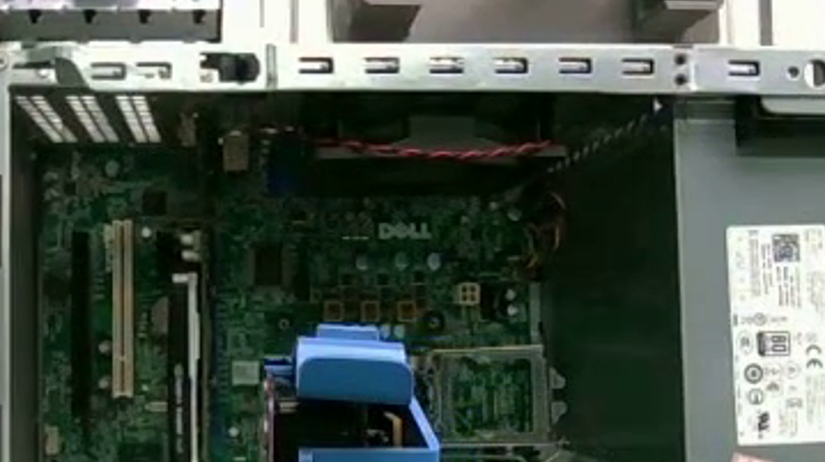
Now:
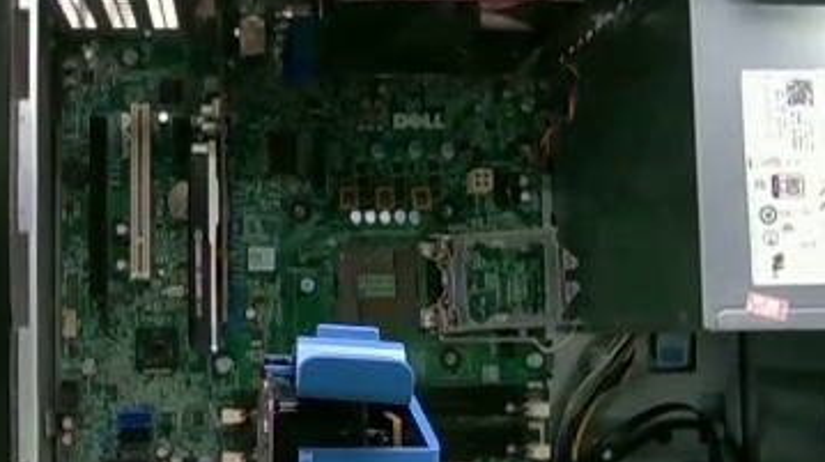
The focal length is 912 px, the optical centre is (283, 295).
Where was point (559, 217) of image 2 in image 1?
[547, 328]
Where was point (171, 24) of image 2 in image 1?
[153, 138]
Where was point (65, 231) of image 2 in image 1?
[47, 346]
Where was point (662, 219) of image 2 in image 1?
[647, 366]
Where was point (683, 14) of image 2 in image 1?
[668, 166]
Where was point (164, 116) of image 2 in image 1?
[147, 230]
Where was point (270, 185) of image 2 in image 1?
[254, 297]
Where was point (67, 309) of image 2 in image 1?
[50, 425]
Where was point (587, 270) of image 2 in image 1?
[574, 389]
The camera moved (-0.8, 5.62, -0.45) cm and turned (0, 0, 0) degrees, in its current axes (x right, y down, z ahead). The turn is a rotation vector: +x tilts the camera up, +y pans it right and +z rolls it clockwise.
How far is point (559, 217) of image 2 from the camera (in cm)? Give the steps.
In image 1: (547, 328)
Lens distortion: small
Without the rotation = (547, 328) rotated by (0, 0, 0) degrees = (547, 328)
Parallax in y = 328 − 217 = 111 px
Pixels from centre = 328 − 295 = 33 px
Depth = (focal length × move down − pixels from centre × move ahead) ÷ parallax = (912 × 5.62 − 33 × (-0.45)) ÷ 111 = (5125.44 − (-14.85)) ÷ 111 = 5140.29 ÷ 111 = 46.3 cm
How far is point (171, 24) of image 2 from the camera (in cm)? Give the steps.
In image 1: (153, 138)
Lens distortion: small
Without the rotation = (153, 138) rotated by (0, 0, 0) degrees = (153, 138)
Parallax in y = 138 − 24 = 114 px
Pixels from centre = 138 − 295 = -157 px
Depth = (focal length × move down − pixels from centre × move ahead) ÷ parallax = (912 × 5.62 − (-157) × (-0.45)) ÷ 114 = (5125.44 − 70.65) ÷ 114 = 5054.79 ÷ 114 = 44.3 cm
